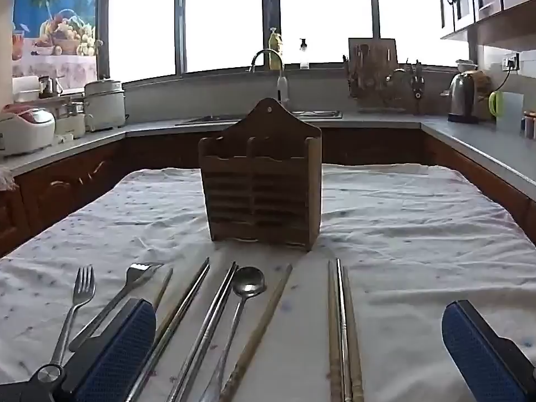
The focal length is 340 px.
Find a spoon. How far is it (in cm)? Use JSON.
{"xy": [249, 282], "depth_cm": 33.9}
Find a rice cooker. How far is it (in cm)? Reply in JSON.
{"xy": [104, 96], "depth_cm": 172.1}
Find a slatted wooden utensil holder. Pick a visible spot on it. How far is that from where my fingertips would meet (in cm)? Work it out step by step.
Where the fingertips would meet: pixel (300, 295), depth: about 12.9 cm
Slatted wooden utensil holder: pixel (261, 172), depth: about 41.3 cm
Forward = object depth - fingertip depth = 41.3 - 12.9 = 28.4 cm
Right of the fingertips: about -4.5 cm
Down from the fingertips: about -7.1 cm
Straight-line distance = sqrt(forward^2 + right^2 + down^2) = sqrt(28.4^2 + (-4.5)^2 + (-7.1)^2) = 29.6 cm
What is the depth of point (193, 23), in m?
2.075
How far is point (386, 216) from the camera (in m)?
0.514
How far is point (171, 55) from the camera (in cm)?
214.8
